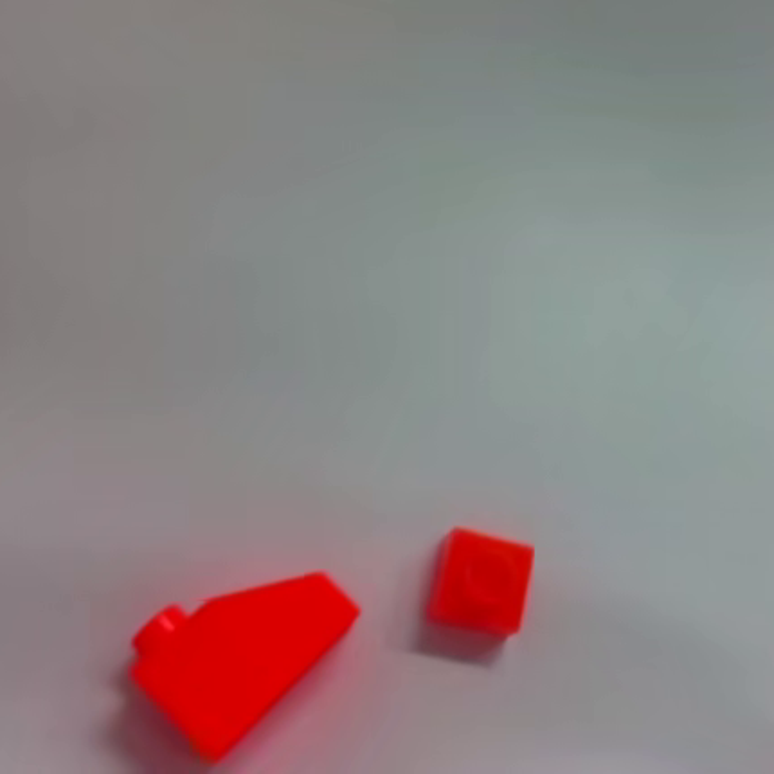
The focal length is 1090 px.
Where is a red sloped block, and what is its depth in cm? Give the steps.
Location: (216, 666)
Edges: (202, 605), (286, 689)
Size in the image = √((286 − 202)² + (689 − 605)²) = 119 px
Physical size ≈ 1.9 cm
Depth = focal length × physical size ÷ size in the image = 1090 × 1.9 ÷ 119 = 17.4 cm
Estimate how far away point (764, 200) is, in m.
0.249
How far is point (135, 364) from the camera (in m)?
0.201
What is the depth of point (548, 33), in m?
0.251
